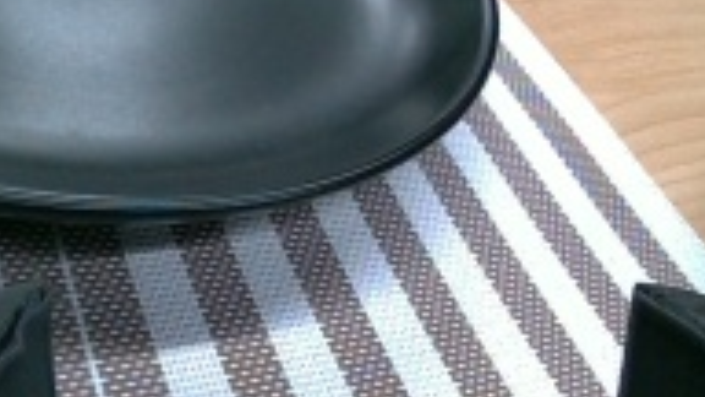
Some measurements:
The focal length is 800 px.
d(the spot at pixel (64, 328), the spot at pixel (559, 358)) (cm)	10.4
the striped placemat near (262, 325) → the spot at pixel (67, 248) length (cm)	4.1
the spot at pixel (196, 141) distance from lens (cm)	17.3
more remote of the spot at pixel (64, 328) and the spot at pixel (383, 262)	spot at pixel (383, 262)
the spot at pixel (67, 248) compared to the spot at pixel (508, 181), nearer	spot at pixel (67, 248)
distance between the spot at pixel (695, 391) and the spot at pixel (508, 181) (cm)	12.8
